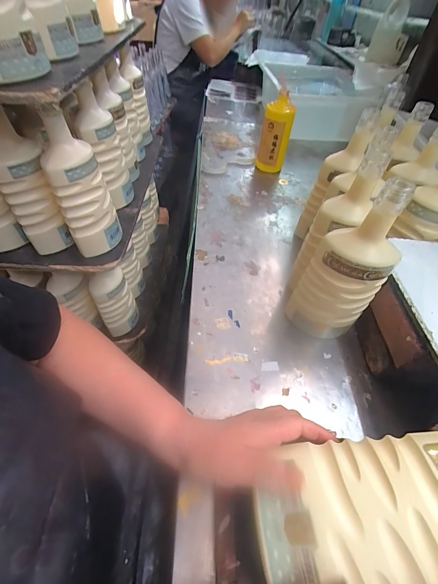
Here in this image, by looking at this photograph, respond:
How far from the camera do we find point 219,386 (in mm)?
389

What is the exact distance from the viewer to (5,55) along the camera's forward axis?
0.287 m

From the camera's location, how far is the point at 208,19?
835 millimetres

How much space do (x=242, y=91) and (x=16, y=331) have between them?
1.175 metres

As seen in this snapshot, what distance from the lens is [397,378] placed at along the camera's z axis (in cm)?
40.2

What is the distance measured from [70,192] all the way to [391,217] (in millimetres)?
436

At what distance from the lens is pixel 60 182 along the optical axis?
39.6cm

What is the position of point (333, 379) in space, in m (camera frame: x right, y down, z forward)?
(0.173, 0.132, 0.410)

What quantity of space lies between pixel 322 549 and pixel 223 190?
0.688 metres

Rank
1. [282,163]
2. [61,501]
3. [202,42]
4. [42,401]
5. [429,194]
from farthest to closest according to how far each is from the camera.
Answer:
[202,42] → [282,163] → [429,194] → [42,401] → [61,501]

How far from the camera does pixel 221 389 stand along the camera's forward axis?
38.4cm

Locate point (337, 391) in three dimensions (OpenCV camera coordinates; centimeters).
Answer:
(17.4, 14.5, 39.8)

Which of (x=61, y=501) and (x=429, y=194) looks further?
(x=429, y=194)

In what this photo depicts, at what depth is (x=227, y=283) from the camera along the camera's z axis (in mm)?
517

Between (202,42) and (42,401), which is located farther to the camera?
(202,42)

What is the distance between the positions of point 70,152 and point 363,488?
1.682 ft

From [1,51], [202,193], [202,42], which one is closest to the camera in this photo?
[1,51]

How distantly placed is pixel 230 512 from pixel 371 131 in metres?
0.552

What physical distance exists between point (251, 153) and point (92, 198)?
1.811 feet

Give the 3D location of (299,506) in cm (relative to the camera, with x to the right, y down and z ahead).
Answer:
(6.2, 16.4, 20.7)

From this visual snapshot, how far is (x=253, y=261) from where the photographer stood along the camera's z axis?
21.98 inches

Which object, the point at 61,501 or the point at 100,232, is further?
the point at 100,232

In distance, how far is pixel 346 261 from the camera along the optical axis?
1.116 feet
